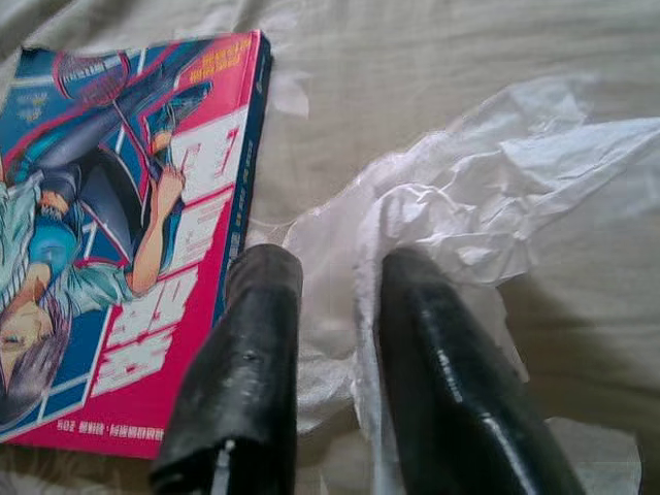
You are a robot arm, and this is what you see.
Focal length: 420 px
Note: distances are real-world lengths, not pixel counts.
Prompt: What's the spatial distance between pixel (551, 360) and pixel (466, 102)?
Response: Around 12.1 cm.

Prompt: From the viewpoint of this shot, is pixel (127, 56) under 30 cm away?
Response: Yep.

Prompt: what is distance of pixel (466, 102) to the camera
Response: Estimated at 19.8 cm.

